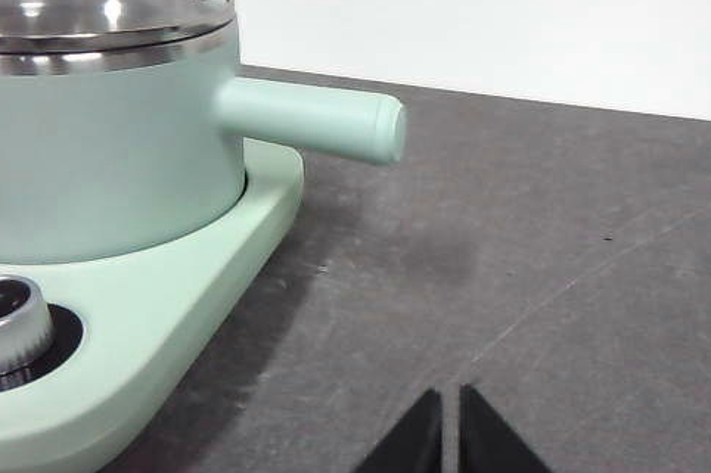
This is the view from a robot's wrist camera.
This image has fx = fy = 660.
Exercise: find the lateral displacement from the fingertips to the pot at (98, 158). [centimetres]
left by 14.0 cm

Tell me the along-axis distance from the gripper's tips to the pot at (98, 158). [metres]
0.159 m

